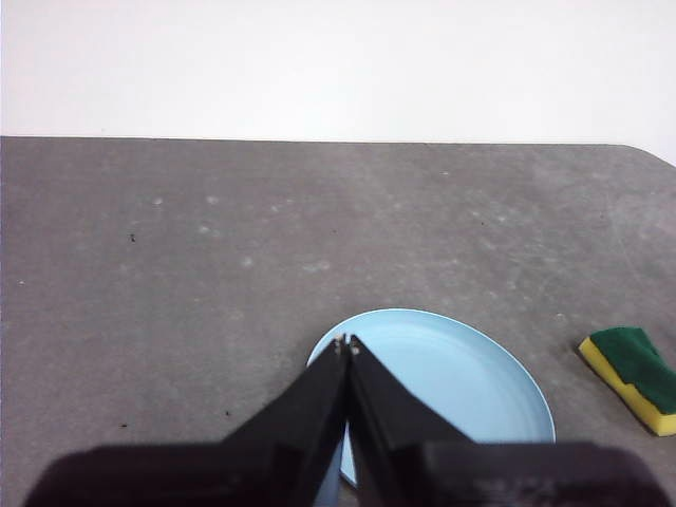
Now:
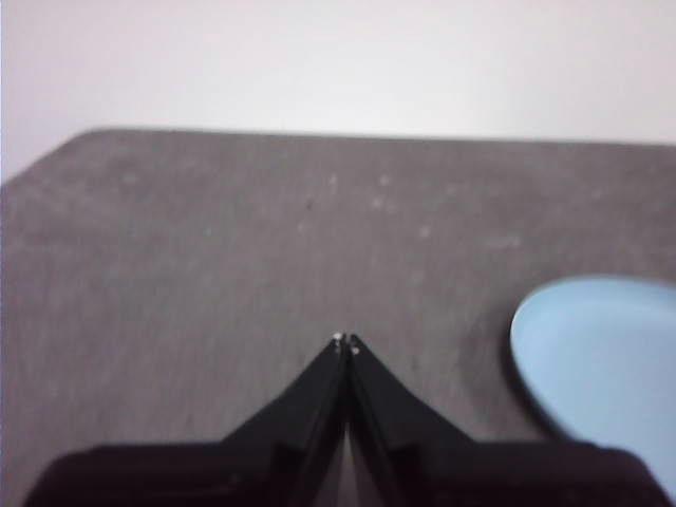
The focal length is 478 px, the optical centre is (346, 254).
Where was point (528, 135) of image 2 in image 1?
[349, 137]
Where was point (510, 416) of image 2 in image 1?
hidden
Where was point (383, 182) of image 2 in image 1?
[210, 201]
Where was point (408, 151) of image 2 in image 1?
[236, 160]
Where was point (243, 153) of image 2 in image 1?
[57, 168]
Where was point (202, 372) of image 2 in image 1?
[26, 450]
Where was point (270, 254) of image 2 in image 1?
[91, 302]
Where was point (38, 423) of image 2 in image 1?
out of view
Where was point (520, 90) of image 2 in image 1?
[339, 98]
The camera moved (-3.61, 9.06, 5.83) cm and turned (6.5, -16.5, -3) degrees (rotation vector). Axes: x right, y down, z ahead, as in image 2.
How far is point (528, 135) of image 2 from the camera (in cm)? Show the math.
Match in image 1: (349, 137)
Lens distortion: small
Corrected for the turn = (349, 137) rotated by (-6.5, 16.5, 3) degrees = (494, 193)
Parallax in y = 193 - 135 = 58 px
Pixels from centre = 193 - 254 = -61 px
Depth = (focal length * move down - pixels from centre * move ahead) / parallax = (478 * 9.06 - (-61) * 5.83) / 58 = (4330.68 - (-355.63)) / 58 = 4686.31 / 58 = 80.8 cm
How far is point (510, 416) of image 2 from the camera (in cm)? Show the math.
Match in image 1: hidden, so can't triangulate
Depth by eye ≈ 28.3 cm
